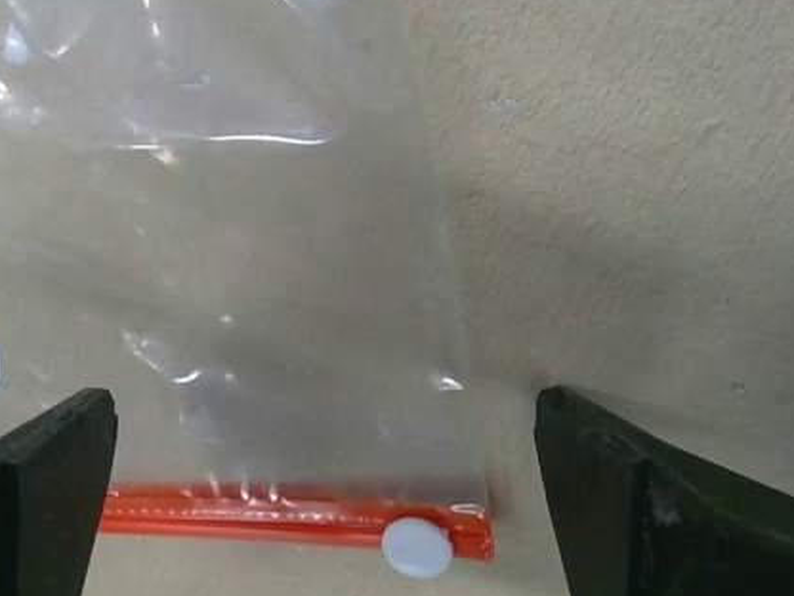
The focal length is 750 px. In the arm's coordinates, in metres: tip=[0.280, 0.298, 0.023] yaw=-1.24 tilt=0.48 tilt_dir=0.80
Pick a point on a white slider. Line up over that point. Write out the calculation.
White slider: at (417, 545)
Where the gripper would land: (336, 374)
Offset right in the image ~ 0.020 m
Offset up in the image ~ -0.038 m
Image right, in the arm's axes = (cos(yaw), sin(yaw)) = (cos(-1.24), sin(-1.24)) = (0.325, -0.946)
Image up, in the arm's axes = (-sin(yaw), cos(yaw)) = (0.946, 0.325)
Move = offset right * image right + offset up * image up = 0.020 * (0.325, -0.946) + (-0.038) * (0.946, 0.325) = (-0.029, -0.031) m
Target = tip + move = (0.280, 0.298) + (-0.029, -0.031) = (0.251, 0.267) m
Distance to move = sqrt((-0.029)**2 + (-0.031)**2) = 0.042 m
Lined up before the move (within 0.02 m)? 0.042 >= 0.02, so no
